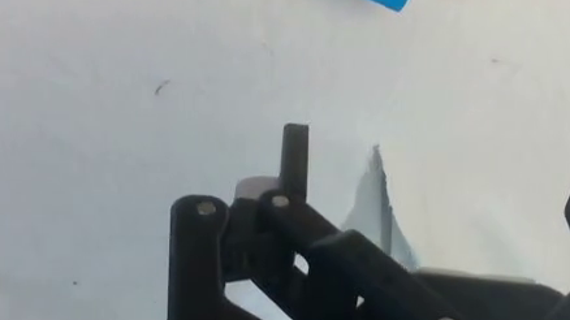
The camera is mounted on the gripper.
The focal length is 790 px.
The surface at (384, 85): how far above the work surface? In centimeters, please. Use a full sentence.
Relative to the work surface, the height of the surface at (384, 85) is 0.0cm.

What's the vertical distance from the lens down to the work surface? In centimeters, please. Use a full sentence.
The camera is 47.6cm above the work surface.

